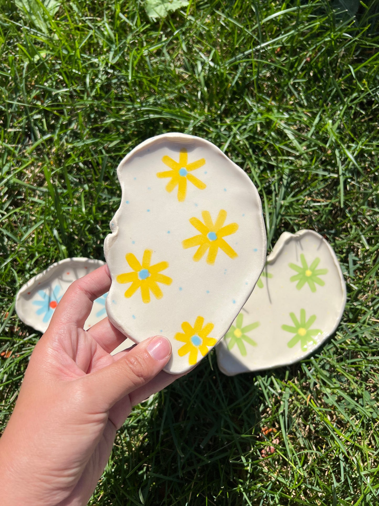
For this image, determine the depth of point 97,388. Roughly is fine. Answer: 12 inches
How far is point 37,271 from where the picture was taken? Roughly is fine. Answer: 17 inches
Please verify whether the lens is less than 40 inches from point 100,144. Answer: Yep
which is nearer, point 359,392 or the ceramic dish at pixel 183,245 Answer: The ceramic dish at pixel 183,245
